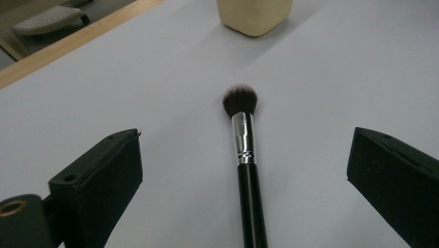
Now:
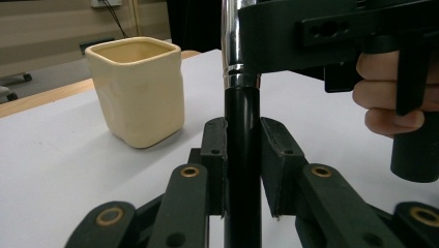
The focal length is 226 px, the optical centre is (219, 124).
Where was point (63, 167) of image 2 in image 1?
[196, 55]
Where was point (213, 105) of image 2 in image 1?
out of view
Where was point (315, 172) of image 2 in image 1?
on the gripper
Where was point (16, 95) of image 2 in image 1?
[87, 16]
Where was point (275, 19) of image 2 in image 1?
moved
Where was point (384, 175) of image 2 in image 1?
out of view
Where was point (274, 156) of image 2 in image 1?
on the gripper
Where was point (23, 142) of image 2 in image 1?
[154, 38]
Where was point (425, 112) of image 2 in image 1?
out of view
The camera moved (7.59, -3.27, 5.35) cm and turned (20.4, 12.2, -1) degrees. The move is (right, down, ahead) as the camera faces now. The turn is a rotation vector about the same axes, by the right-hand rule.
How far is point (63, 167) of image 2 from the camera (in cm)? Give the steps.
Same point in image 1: (196, 55)
Lens distortion: small
Without the rotation = (196, 55) rotated by (-20.4, -12.2, 1) degrees = (148, 136)
Parallax in x = 148 - 63 = 85 px
Pixels from centre = 148 - 219 = -71 px
Depth = (focal length * move right - pixels from centre * move ahead) / parallax = (226 * 7.59 - (-71) * 5.35) / 85 = (1715.34 - (-379.85)) / 85 = 2095.19 / 85 = 24.6 cm
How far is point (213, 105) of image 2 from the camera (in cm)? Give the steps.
Same point in image 1: out of view, so can't triangulate
Depth by eye ≈ 36.6 cm
